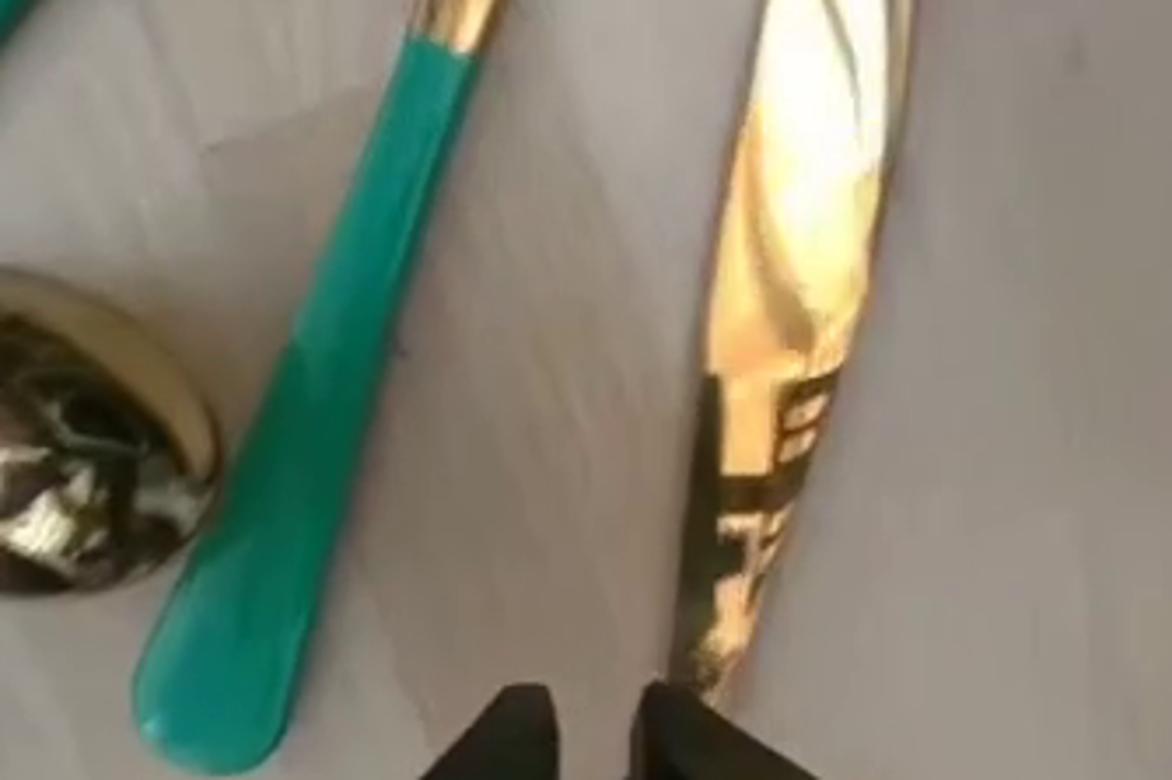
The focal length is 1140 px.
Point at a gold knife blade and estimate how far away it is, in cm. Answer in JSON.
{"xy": [781, 264], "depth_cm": 14.8}
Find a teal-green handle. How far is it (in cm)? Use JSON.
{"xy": [316, 421], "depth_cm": 15.1}
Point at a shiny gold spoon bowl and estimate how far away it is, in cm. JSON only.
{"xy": [19, 421], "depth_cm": 13.4}
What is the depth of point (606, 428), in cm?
15.3
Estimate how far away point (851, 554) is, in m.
0.16
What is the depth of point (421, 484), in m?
0.15
